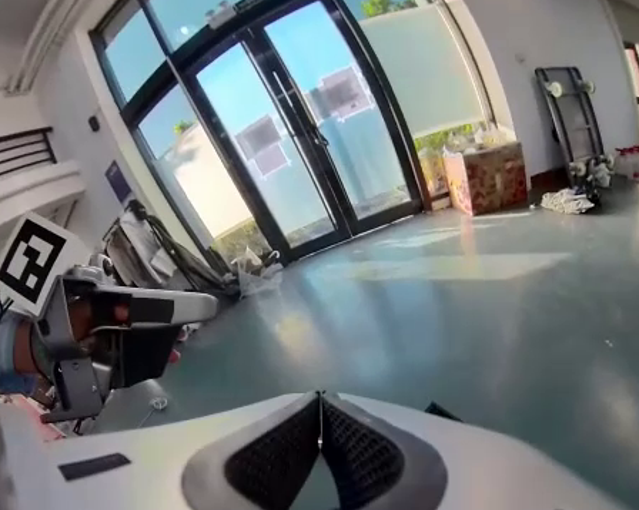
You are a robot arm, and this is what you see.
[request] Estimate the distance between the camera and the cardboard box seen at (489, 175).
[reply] 1.45m
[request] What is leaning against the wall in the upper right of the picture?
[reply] A hand truck or folding cart
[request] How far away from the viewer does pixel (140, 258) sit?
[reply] 1.83m
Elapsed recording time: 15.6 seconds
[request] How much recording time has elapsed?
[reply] 15.6 seconds
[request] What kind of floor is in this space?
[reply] It is a smooth, shiny grey-green floor with sunlight reflecting off it.
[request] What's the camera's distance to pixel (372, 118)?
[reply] 1.85m
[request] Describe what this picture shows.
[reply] A tilted view of a bright indoor space with dark-framed glass double doors, a box and a cart by the wall, a device with a black-and-white square marker on the left, and gripper jaws at the bottom.
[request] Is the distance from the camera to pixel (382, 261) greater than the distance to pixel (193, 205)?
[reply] no
